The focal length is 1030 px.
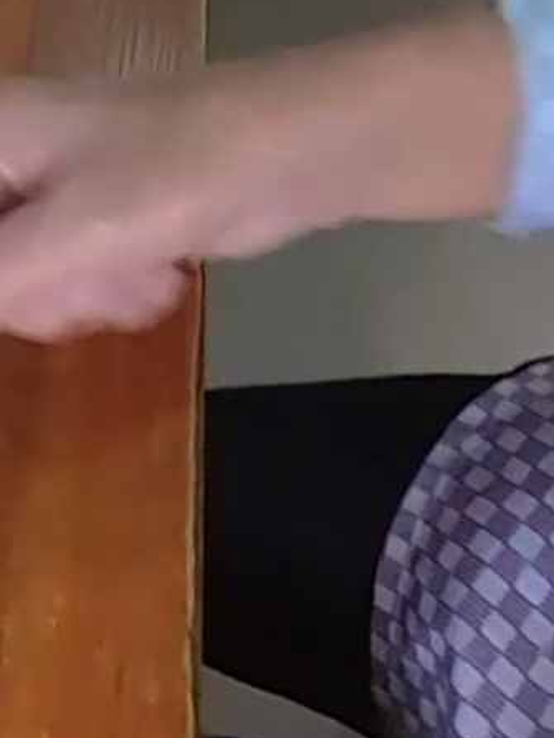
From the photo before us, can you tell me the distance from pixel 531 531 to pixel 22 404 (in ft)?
0.661

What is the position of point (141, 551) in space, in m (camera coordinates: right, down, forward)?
(-0.039, 0.051, 0.298)

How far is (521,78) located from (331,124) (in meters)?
0.057

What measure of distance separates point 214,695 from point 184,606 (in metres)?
0.238

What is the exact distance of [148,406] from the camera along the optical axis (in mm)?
312

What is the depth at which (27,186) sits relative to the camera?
0.258 metres

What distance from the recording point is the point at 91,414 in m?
0.308

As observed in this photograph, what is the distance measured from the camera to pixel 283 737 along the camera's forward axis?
509mm

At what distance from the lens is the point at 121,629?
289mm

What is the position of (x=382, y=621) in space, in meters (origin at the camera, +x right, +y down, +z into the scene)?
(0.042, 0.100, 0.444)

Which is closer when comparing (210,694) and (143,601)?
(143,601)

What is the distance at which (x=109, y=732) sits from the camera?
0.281 meters

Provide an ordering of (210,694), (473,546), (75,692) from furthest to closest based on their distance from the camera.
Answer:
(210,694)
(473,546)
(75,692)

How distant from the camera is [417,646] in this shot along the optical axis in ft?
1.380

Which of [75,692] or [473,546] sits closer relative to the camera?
[75,692]

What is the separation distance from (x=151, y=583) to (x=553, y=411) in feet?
0.676

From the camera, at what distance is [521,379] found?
17.84 inches

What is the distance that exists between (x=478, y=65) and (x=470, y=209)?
45mm

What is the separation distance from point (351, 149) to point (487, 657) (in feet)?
0.672

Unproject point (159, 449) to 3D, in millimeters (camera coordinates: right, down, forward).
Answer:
(-35, 23, 309)

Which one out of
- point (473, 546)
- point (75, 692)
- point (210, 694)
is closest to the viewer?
point (75, 692)

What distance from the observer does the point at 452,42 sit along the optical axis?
0.275 meters
